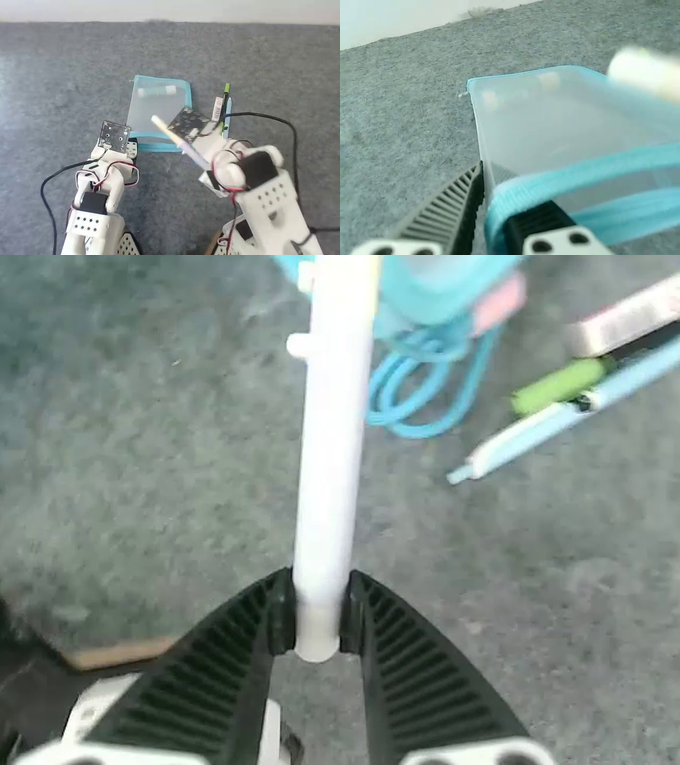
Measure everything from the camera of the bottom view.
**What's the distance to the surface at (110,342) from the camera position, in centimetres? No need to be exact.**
approx. 22 cm

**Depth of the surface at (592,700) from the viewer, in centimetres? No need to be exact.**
approx. 27 cm

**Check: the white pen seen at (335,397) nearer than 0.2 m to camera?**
yes

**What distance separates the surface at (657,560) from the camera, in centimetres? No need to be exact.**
approx. 26 cm

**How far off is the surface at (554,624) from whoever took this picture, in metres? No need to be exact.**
approx. 0.26 m

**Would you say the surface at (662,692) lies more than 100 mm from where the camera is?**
yes

